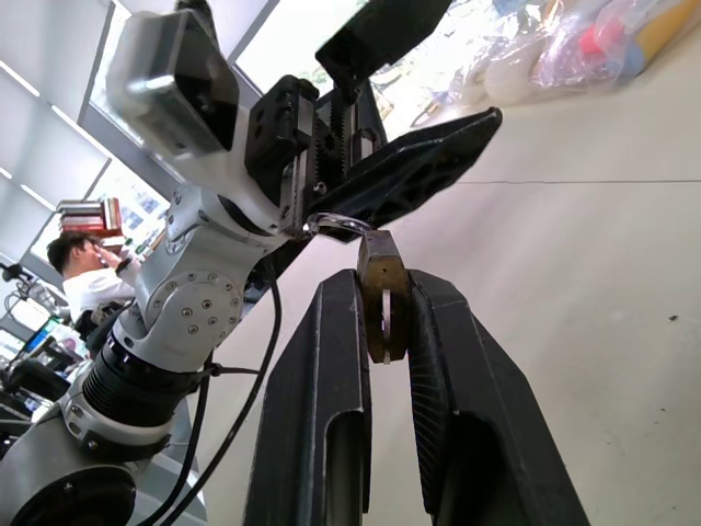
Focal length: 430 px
How far back from the lens is the brass padlock at (382, 295)? Round it. 9 centimetres
Going by depth from the camera, is the surface at (589, 352) the nearer one relative to the surface at (422, 306)? (Y/N) N
How far from the brass padlock at (382, 295) is the surface at (175, 391)? Round it. 20 centimetres
